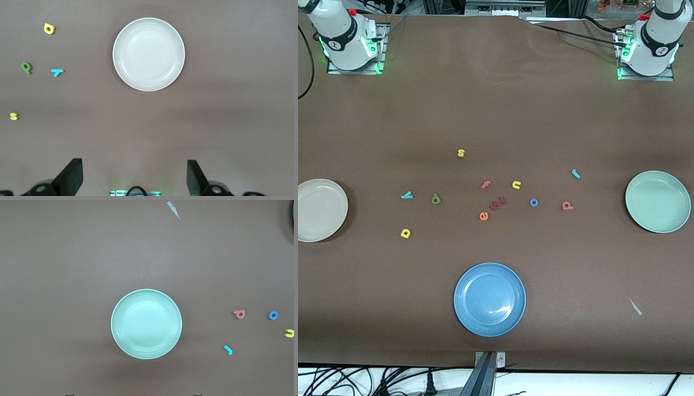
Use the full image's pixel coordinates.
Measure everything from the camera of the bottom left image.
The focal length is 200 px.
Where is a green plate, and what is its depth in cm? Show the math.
Location: (146, 323)
Endpoints: (111, 324), (182, 324)
Size in pixels = 182 - 111 = 71 px
Real size ≈ 19.8 cm
Distance from the camera = focal length · real size / size in pixels = 200 · 19.8 / 71 = 55.8 cm
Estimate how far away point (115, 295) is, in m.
0.565
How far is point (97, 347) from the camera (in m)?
0.586
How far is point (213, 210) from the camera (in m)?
0.534
